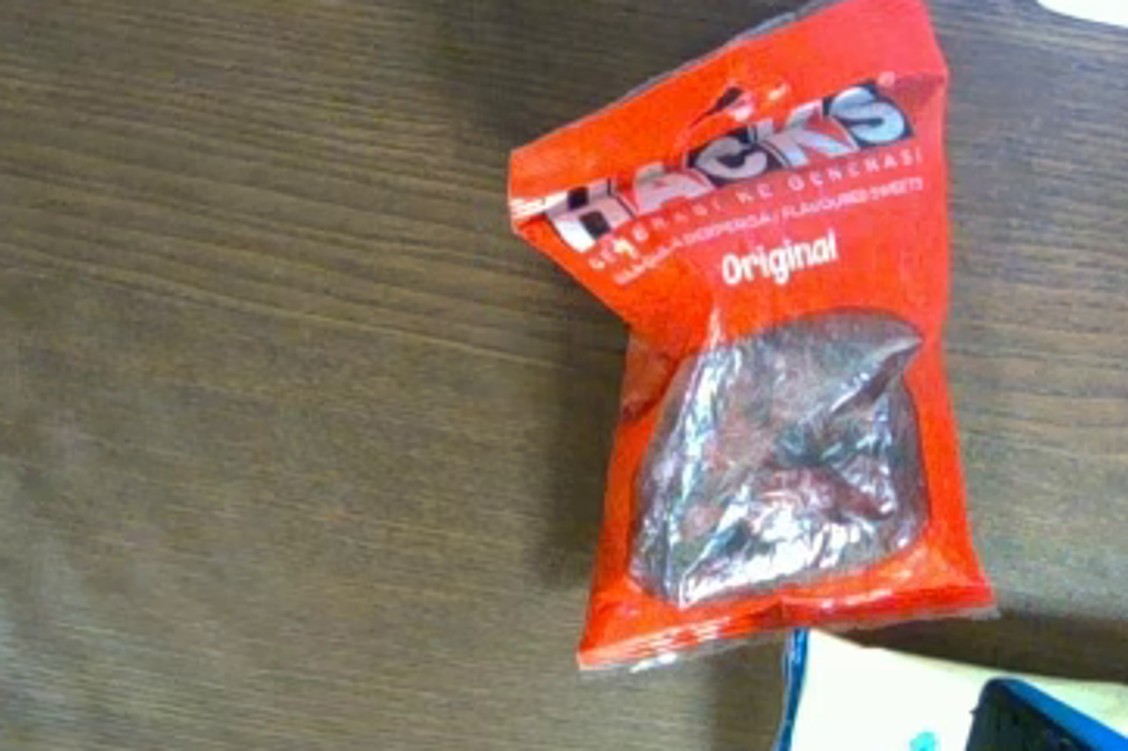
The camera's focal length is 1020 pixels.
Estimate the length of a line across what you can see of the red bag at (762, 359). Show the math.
True span ≈ 14.2 cm
Edges: (715, 55), (803, 624)
Apparent span = √((803 - 715)² + (624 - 55)²) = 576 px
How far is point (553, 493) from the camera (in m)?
0.288
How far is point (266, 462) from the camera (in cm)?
29.2
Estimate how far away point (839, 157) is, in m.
0.227
